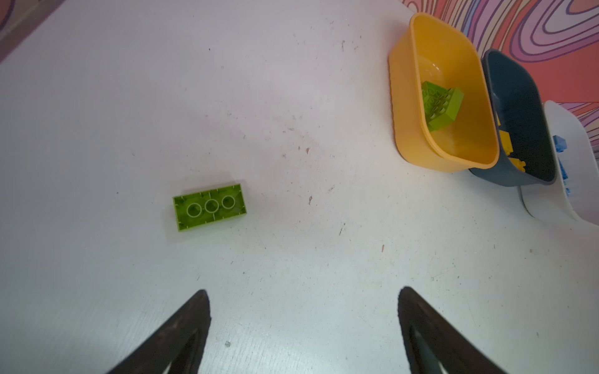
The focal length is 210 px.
Find the green brick at [206, 207] in the image. Is the white container at [550, 205] to the right or left of it?
Answer: Right.
What depth direction, closer to the camera or farther from it, takes the green brick at [206, 207] to the white container at [550, 205]?
Answer: Farther.
The green brick at [206, 207] wider than 2 cm?
Answer: Yes.
